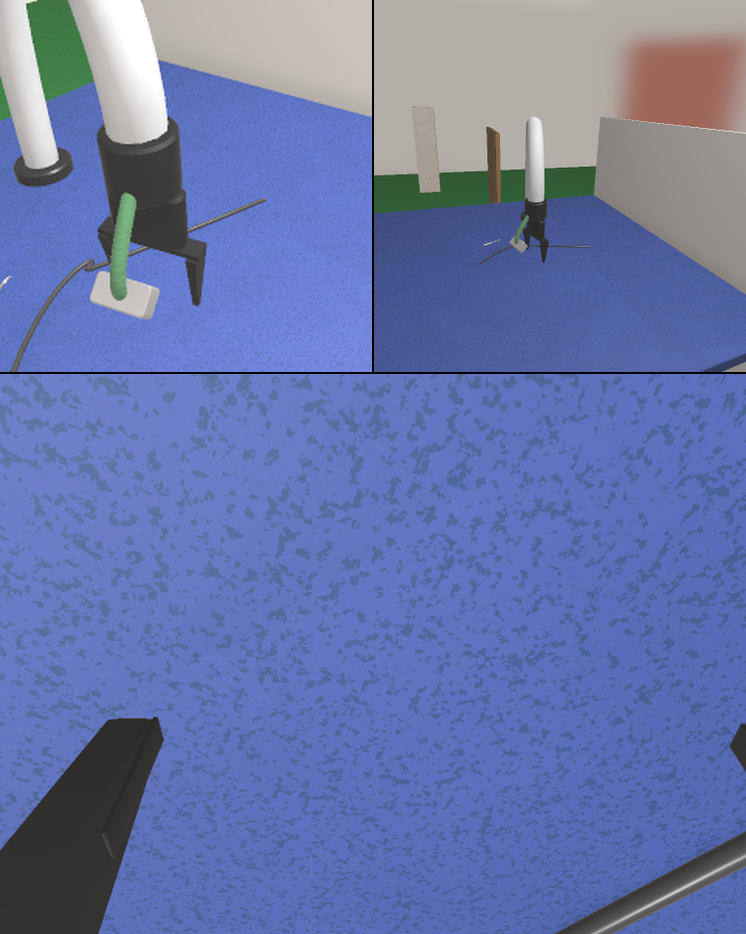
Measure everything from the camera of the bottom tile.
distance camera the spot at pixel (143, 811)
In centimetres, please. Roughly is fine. around 12 cm
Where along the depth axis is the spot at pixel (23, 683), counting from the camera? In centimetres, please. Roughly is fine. around 10 cm
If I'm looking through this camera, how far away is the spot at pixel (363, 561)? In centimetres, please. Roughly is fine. around 8 cm
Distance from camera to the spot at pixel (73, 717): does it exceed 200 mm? nope
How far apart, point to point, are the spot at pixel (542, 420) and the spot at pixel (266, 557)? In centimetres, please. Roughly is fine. around 4 cm
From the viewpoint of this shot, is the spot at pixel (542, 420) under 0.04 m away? nope
